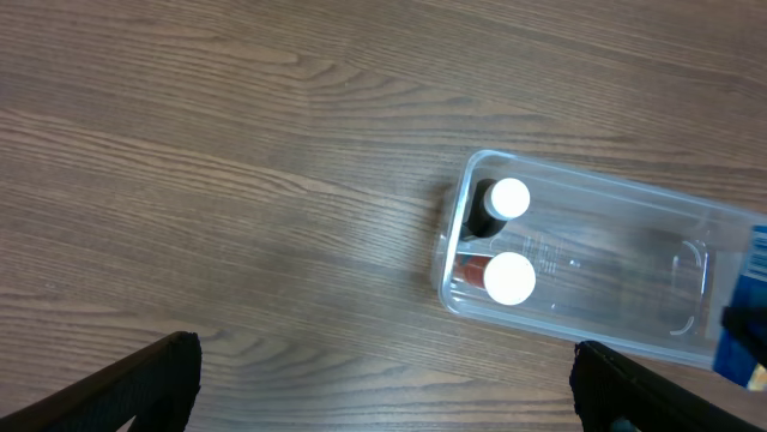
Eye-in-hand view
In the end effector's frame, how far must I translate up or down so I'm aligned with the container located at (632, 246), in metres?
down 0.138 m

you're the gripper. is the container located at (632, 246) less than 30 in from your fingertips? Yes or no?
yes

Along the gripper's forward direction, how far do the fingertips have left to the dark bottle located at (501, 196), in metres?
~0.192 m

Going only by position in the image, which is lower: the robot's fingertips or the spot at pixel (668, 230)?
the robot's fingertips

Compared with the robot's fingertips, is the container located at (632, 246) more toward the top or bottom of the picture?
top

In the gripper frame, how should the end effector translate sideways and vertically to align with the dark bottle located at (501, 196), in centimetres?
right 8.6 cm / down 4.0 cm

